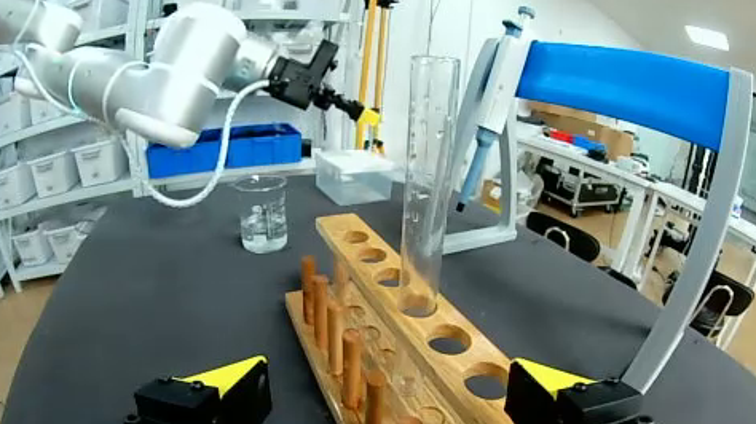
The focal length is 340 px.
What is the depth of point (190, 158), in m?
1.453
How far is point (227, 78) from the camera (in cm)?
40.2
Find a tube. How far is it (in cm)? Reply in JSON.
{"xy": [436, 75], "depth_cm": 11.7}
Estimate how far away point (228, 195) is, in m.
0.562
